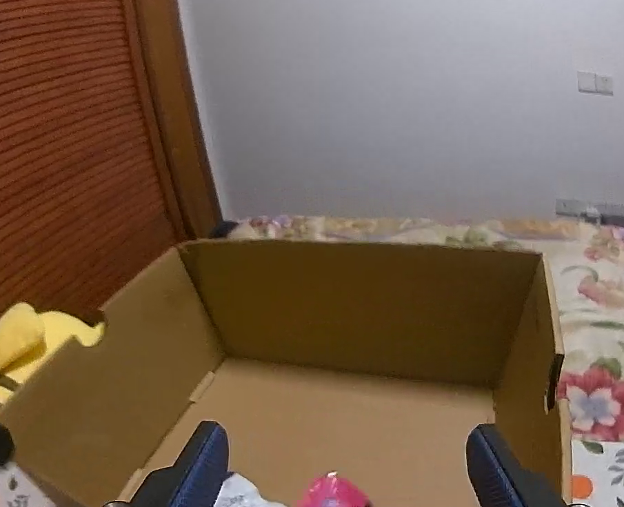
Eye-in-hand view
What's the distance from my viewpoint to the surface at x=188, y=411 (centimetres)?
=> Maybe 35.2 centimetres.
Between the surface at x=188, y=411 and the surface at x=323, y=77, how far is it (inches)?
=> My estimate is 72.7 inches.
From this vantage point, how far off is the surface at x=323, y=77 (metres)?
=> About 1.909 metres.
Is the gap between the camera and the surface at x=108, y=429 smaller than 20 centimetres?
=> No.
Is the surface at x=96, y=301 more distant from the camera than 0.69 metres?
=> Yes.
